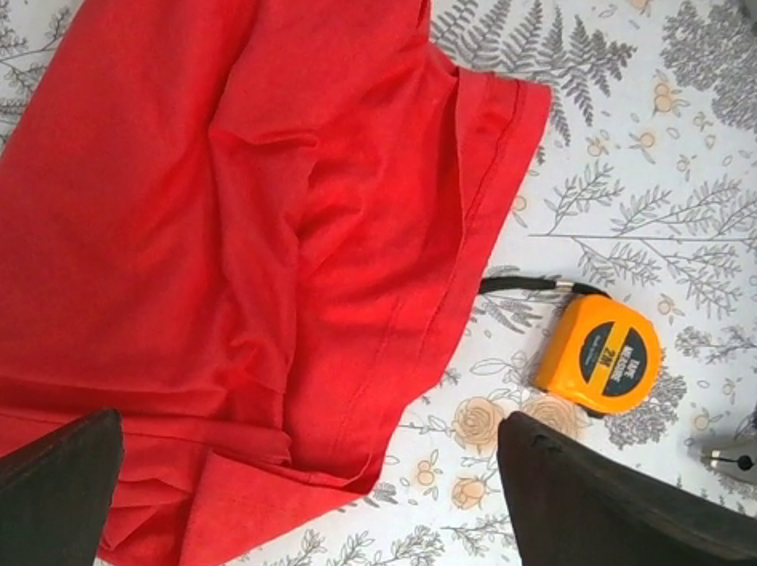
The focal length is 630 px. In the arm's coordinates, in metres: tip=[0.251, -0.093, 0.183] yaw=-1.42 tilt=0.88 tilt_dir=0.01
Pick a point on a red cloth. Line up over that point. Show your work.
Red cloth: pixel (231, 232)
Spot straight below the gripper: (261, 380)
Error right in the image ≈ -0.014 m
Error up in the image ≈ 0.068 m
Image right, in the arm's axes = (cos(yaw), sin(yaw)) = (cos(-1.42), sin(-1.42)) = (0.150, -0.989)
Image up, in the arm's axes = (-sin(yaw), cos(yaw)) = (0.989, 0.150)
Move = error right * image right + error up * image up = -0.014 * (0.150, -0.989) + 0.068 * (0.989, 0.150) = (0.065, 0.024) m
Target = tip + move = (0.251, -0.093) + (0.065, 0.024) = (0.316, -0.069) m
Distance to move = sqrt(0.065^2 + 0.024^2) = 0.069 m
Already lined up (within 0.02 m)? 0.069 >= 0.02, so no
